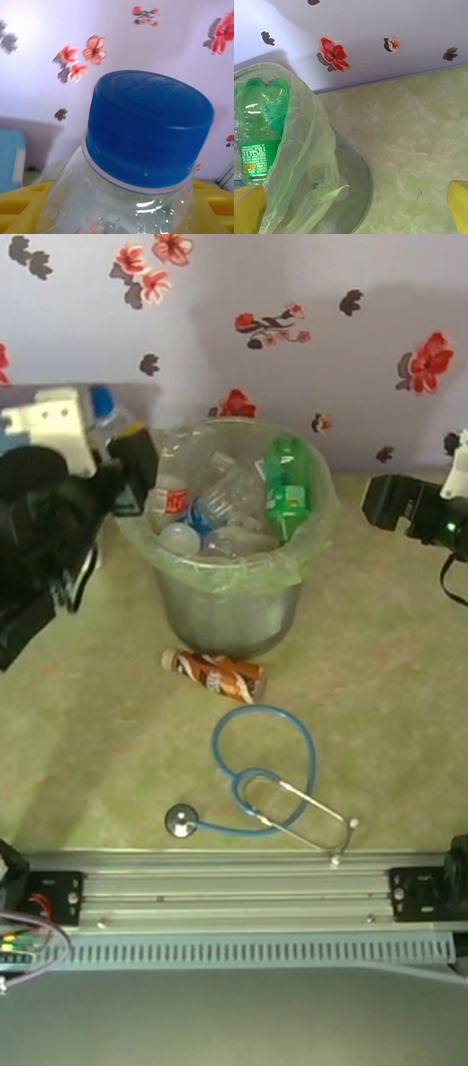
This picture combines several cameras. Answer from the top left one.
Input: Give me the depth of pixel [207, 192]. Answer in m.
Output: 0.08 m
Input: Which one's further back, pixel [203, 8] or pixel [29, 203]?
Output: Pixel [203, 8]
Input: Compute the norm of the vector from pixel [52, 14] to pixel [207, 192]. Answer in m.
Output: 0.45 m
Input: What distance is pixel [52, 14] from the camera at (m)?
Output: 0.41 m
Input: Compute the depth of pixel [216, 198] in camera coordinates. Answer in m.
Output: 0.07 m
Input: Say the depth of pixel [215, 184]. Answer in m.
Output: 0.86 m
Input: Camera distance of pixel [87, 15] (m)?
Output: 0.42 m
